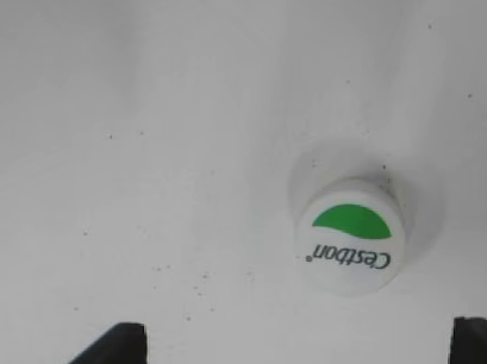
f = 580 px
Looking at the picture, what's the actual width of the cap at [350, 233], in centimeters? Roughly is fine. approximately 3 centimeters
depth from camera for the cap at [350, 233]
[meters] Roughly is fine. approximately 0.16 meters
